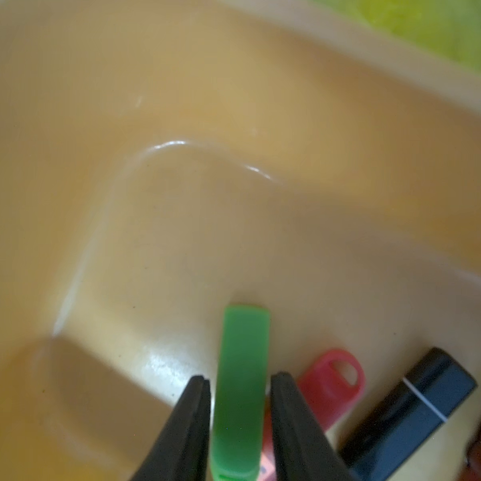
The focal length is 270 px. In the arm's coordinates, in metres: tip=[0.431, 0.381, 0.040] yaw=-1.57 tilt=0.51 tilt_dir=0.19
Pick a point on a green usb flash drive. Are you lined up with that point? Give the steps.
Green usb flash drive: pixel (241, 374)
Where the gripper would land: (240, 389)
Offset right in the image ≈ 0.000 m
Offset up in the image ≈ 0.006 m
Image right, in the arm's axes = (cos(yaw), sin(yaw)) = (cos(-1.57), sin(-1.57)) = (0.001, -1.000)
Image up, in the arm's axes = (-sin(yaw), cos(yaw)) = (1.000, 0.001)
Move = offset right · image right + offset up · image up = 0.000 · (0.001, -1.000) + 0.006 · (1.000, 0.001) = (0.006, 0.000) m
Goal = tip + move = (0.431, 0.381) + (0.006, 0.000) = (0.437, 0.381) m
Distance to move = √(0.006² + 0.000²) = 0.006 m
Lined up (within 0.02 m)? 0.006 < 0.02, so yes
